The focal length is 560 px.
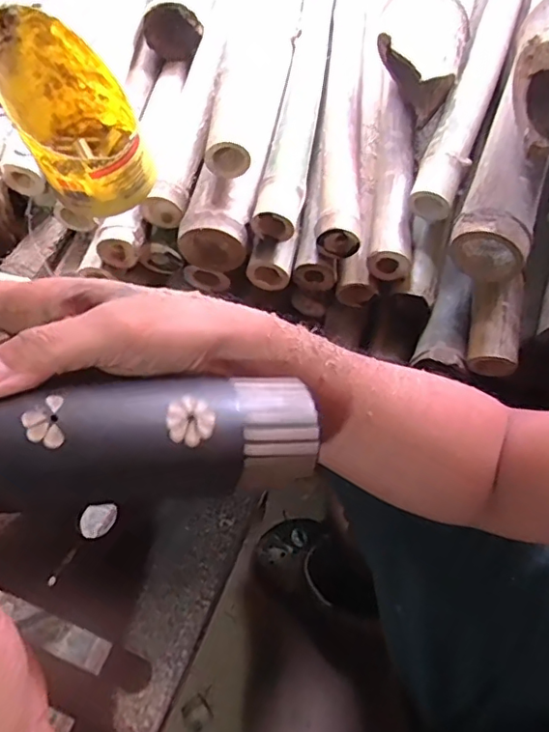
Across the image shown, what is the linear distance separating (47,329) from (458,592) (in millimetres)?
377

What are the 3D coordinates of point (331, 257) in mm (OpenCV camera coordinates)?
(62, -119, 605)

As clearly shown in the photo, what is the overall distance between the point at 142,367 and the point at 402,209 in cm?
41.6

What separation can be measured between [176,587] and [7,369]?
0.454ft

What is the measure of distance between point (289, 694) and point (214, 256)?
715mm

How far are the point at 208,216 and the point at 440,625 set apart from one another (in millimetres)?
433

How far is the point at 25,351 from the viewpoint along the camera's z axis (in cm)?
22.3

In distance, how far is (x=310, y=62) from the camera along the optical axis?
2.397 ft

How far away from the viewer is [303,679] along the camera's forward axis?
2.980ft

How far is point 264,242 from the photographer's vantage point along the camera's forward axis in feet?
1.972

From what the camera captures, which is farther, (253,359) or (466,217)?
(466,217)

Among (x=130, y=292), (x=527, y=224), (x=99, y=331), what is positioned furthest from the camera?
(x=527, y=224)

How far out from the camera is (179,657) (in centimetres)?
27.3

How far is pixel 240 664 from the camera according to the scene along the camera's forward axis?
2.965 feet

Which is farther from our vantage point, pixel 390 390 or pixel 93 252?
pixel 93 252

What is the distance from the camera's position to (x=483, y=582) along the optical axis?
0.440 meters

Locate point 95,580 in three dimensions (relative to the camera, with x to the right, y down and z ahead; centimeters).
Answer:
(-9.3, 11.1, 30.5)

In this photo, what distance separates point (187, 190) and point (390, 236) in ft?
0.741

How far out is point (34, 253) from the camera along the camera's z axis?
2.214 ft

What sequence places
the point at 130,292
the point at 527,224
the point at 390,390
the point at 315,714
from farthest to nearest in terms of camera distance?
the point at 315,714 → the point at 527,224 → the point at 390,390 → the point at 130,292

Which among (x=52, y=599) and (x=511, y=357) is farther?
(x=511, y=357)

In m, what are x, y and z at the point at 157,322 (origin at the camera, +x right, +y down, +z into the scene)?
(-0.052, -0.020, 0.255)

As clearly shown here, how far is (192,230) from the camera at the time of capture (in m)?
0.583
